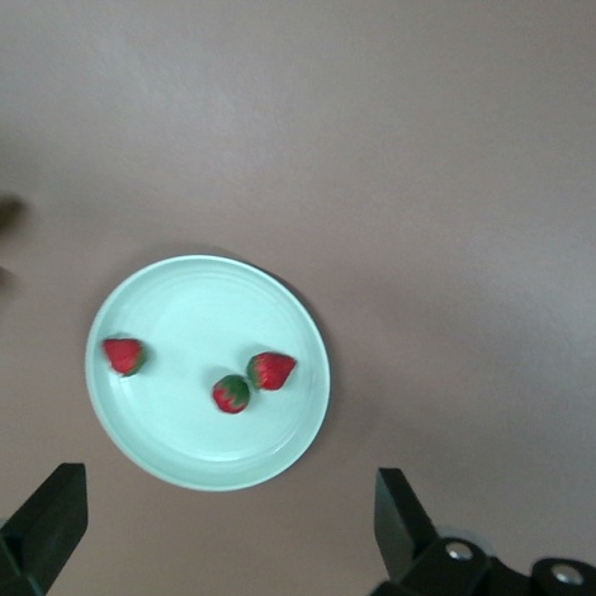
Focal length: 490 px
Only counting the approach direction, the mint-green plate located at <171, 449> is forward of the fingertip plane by 25.8 cm.
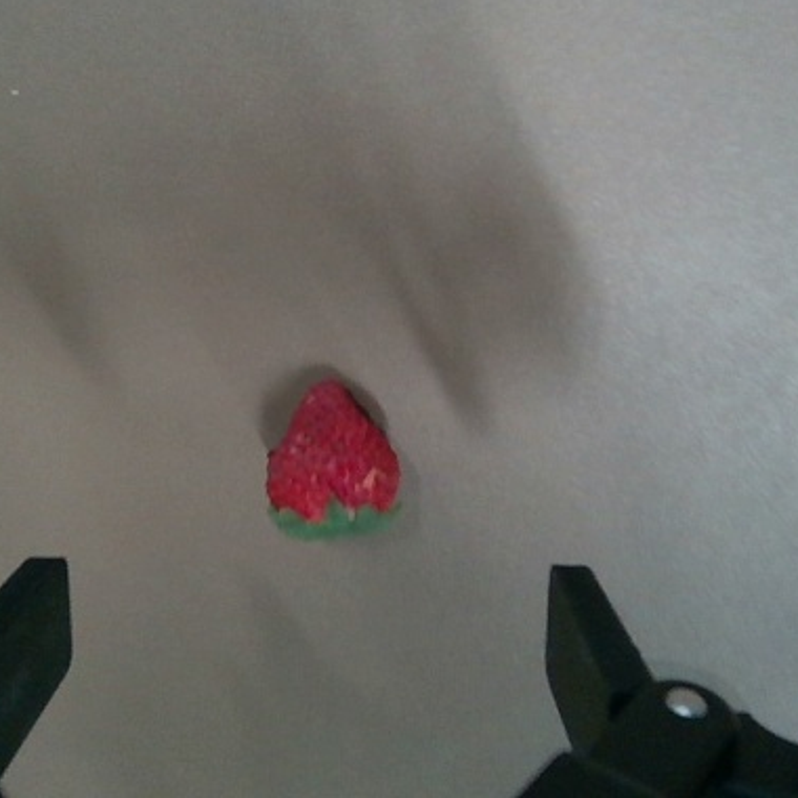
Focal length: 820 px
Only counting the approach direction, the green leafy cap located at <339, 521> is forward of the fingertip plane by 2.6 cm.
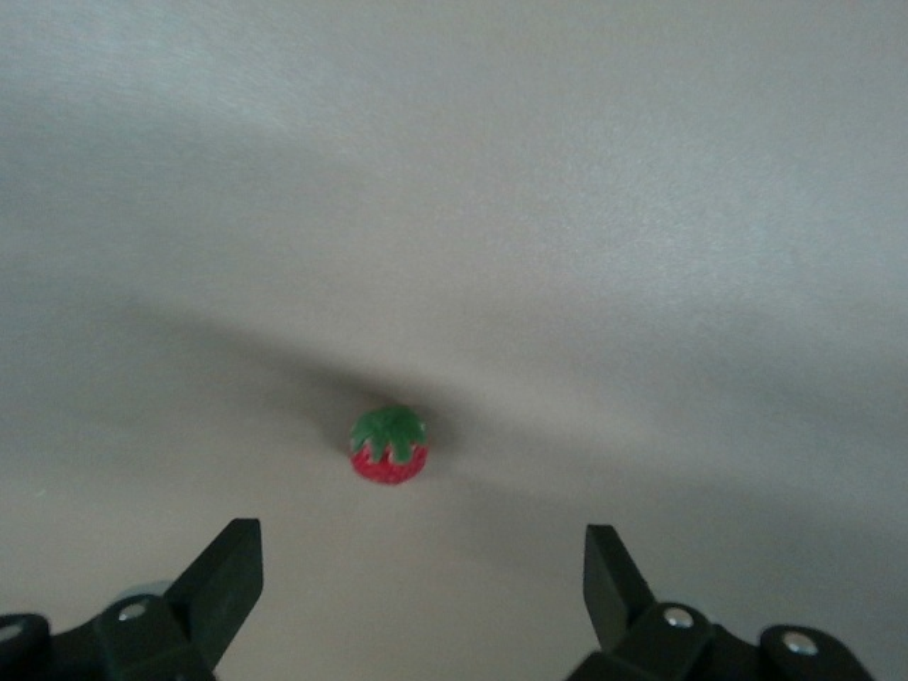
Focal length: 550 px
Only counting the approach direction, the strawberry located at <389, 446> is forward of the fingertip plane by 4.0 cm.
